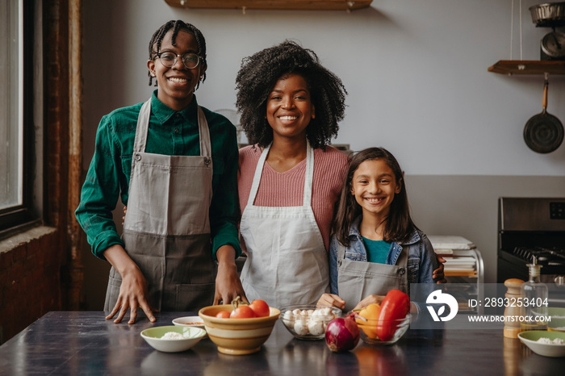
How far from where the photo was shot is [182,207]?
1601 millimetres

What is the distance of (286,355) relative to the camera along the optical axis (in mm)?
1144

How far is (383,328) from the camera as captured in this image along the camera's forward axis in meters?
1.19

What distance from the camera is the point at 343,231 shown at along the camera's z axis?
1.74 m

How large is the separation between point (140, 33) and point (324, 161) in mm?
1899

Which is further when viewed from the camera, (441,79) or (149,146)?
(441,79)

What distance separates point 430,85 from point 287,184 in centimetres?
183

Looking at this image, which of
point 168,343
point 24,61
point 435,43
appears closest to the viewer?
point 168,343

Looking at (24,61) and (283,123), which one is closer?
(283,123)

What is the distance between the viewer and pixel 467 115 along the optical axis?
10.8 feet

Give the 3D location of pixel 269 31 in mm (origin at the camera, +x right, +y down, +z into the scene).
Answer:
(-74, -921, 3225)

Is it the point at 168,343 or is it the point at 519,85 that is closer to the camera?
the point at 168,343

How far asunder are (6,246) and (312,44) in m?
1.99

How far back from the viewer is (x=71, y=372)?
1.04 metres

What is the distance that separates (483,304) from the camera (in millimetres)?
1694

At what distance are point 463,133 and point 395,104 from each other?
0.45 metres

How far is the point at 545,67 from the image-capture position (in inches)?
124

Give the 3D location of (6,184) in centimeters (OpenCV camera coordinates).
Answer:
(-124, -2, 245)

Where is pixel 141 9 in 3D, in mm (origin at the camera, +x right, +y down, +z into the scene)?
(-826, -1048, 3205)

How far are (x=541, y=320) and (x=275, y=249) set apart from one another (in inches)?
30.9

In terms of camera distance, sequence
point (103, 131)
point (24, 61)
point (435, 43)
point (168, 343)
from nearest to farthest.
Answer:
point (168, 343)
point (103, 131)
point (24, 61)
point (435, 43)

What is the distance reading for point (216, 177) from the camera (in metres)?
1.68

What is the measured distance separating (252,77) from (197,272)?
674mm
